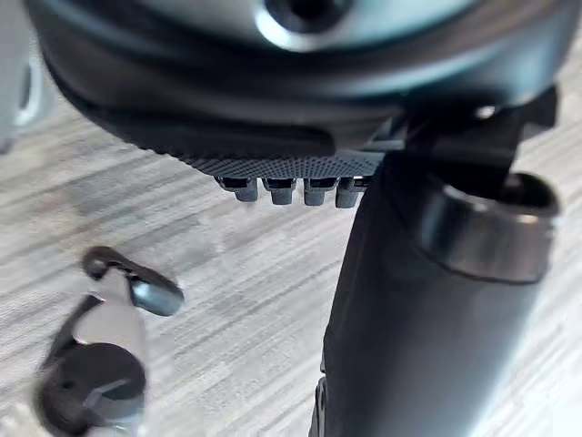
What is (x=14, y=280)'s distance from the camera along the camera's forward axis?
1.576 feet

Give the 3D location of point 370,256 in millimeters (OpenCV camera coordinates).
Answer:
(17, 6, 67)

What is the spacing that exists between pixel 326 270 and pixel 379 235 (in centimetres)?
69.6

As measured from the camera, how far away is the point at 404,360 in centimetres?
6.6

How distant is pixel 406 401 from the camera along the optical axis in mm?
71

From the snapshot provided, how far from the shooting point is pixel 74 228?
513mm

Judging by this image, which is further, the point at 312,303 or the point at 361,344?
the point at 312,303

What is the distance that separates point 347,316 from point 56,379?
0.36 m

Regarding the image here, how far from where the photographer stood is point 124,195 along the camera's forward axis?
1.773ft

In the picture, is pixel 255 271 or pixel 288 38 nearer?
pixel 288 38

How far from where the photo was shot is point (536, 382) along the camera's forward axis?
1.26m

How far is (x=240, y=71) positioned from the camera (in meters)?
0.05

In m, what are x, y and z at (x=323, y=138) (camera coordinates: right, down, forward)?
(0.005, -0.021, 0.062)

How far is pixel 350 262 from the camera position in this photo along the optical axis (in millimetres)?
78

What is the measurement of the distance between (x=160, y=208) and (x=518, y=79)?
2.030 ft

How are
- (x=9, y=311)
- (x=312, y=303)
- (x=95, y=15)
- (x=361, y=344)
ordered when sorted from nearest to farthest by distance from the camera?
1. (x=95, y=15)
2. (x=361, y=344)
3. (x=9, y=311)
4. (x=312, y=303)

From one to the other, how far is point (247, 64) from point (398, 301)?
0.189 feet

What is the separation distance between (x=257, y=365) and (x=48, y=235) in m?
0.52

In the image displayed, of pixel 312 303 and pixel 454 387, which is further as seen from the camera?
pixel 312 303

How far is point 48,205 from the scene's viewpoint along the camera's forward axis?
1.628 ft

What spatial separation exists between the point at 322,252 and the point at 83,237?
525 millimetres

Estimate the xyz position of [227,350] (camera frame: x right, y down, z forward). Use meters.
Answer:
(-0.179, 0.282, 0.645)

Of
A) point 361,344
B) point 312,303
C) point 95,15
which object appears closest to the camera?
point 95,15
